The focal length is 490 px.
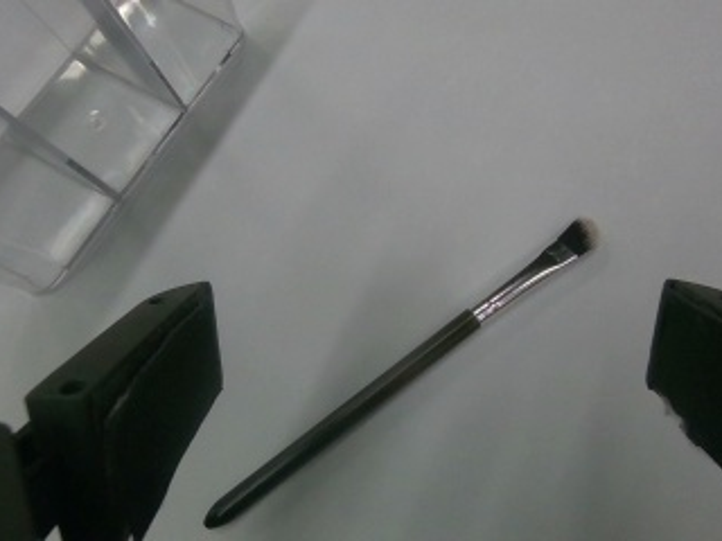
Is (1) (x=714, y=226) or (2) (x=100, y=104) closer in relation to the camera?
(1) (x=714, y=226)

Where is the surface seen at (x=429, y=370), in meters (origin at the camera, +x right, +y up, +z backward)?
(0.023, -0.033, -0.159)

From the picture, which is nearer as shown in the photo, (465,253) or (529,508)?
(529,508)

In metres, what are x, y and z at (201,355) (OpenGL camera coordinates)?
(-0.028, -0.015, -0.088)

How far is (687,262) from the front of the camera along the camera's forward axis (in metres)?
0.162

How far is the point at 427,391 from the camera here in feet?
0.515

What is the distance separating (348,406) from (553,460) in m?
0.066

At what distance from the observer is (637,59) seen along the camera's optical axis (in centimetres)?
18.3

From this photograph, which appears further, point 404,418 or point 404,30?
point 404,30

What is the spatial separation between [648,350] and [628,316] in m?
0.012

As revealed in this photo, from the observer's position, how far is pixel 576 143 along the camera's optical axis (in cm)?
17.6

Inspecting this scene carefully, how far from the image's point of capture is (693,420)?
0.267 ft

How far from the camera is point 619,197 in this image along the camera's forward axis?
16.9cm

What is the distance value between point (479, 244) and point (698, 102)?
0.101 metres

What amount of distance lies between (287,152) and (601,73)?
123 mm

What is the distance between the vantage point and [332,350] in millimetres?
163

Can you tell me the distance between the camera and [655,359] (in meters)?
0.090

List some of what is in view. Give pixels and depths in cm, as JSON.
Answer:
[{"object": "brush", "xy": [402, 377], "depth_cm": 15.7}]
